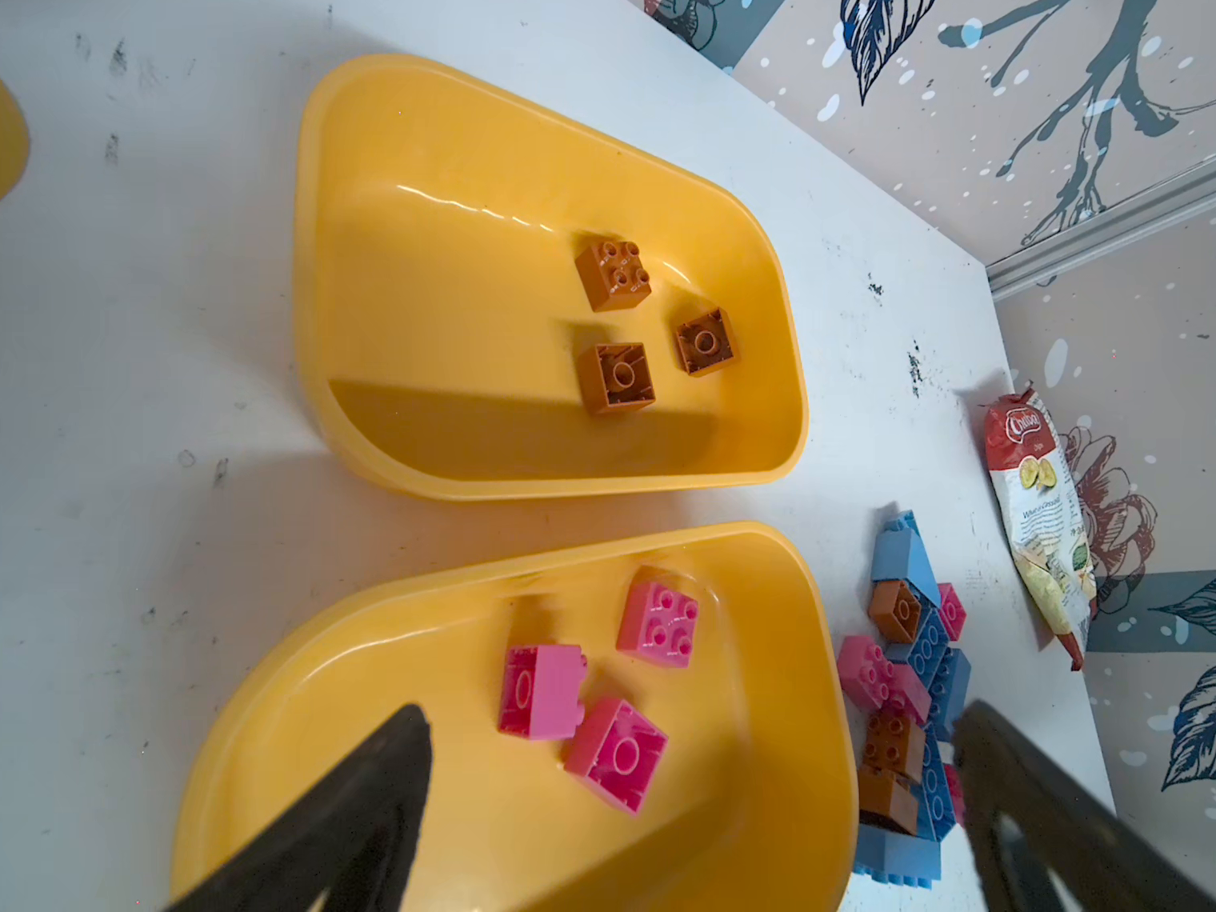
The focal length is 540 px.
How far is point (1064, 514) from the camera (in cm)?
62.0
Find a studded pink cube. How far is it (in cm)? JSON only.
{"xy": [658, 623], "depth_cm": 26.1}
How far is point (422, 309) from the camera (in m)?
0.247
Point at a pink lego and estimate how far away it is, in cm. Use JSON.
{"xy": [546, 670], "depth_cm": 21.1}
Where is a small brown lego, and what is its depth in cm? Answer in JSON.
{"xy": [610, 366], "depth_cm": 28.4}
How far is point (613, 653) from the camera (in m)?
0.264
